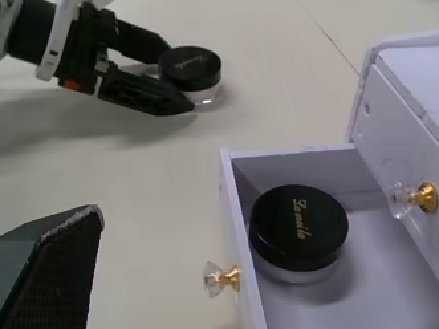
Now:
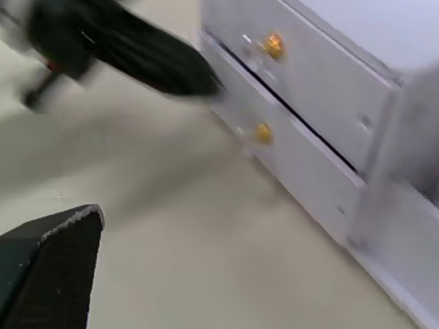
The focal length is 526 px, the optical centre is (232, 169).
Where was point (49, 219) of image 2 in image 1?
on the gripper
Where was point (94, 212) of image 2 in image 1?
on the gripper
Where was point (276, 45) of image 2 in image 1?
[428, 195]
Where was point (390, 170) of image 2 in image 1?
out of view
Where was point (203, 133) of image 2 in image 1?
hidden
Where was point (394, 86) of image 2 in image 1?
out of view
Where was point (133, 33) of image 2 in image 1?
moved
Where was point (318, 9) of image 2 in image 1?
out of view
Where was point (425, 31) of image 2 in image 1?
out of view
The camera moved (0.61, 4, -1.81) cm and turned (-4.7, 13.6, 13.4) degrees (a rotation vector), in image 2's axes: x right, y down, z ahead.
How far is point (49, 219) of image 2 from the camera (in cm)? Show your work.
In image 1: it moves with the camera, so can't triangulate
Depth by eye ≈ 8.2 cm
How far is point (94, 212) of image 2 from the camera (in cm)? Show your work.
In image 1: it moves with the camera, so can't triangulate
Depth by eye ≈ 9.5 cm
